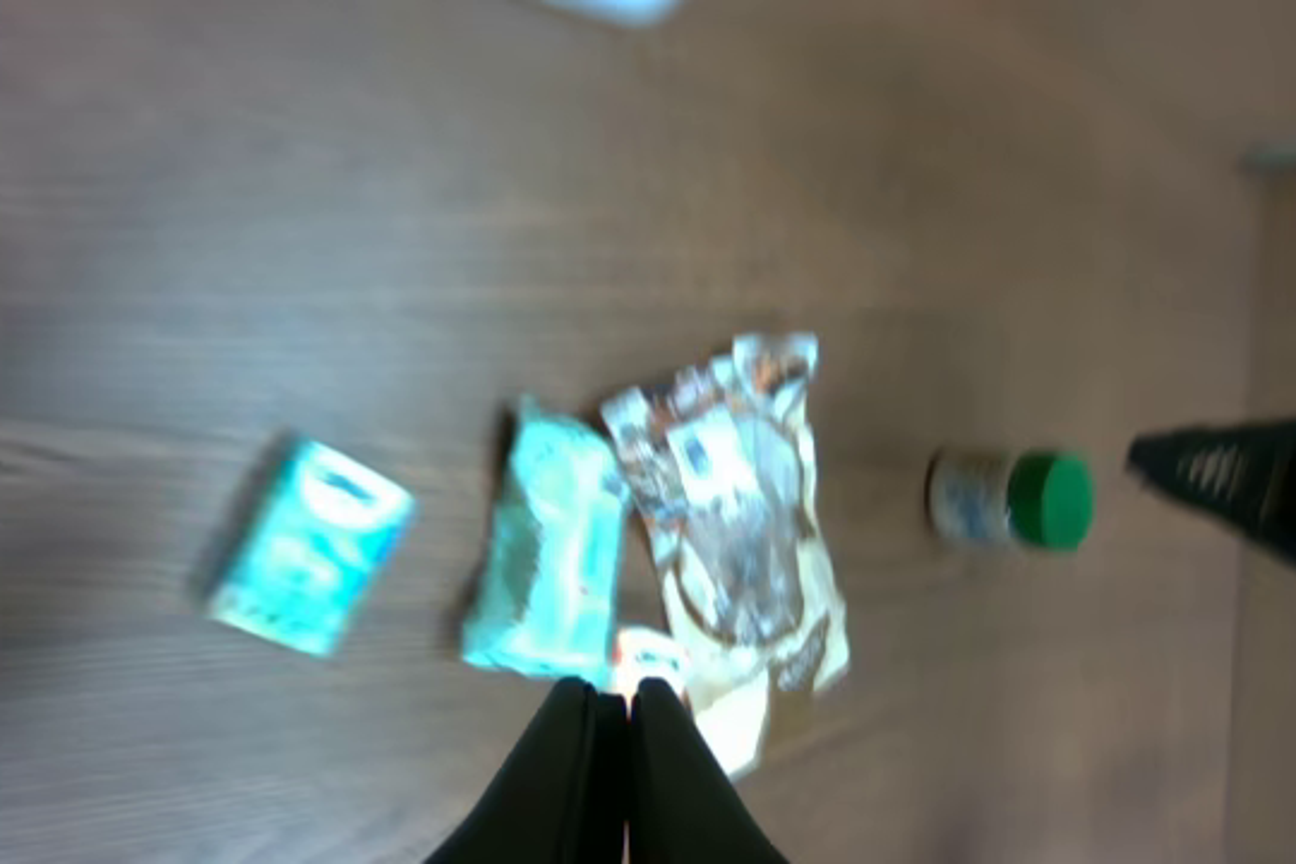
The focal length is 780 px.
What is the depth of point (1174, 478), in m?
0.310
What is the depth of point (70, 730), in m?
0.277
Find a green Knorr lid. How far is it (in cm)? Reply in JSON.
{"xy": [1052, 476], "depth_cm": 48.8}
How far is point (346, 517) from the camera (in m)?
0.302
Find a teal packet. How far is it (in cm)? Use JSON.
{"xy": [325, 531], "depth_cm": 29.7}
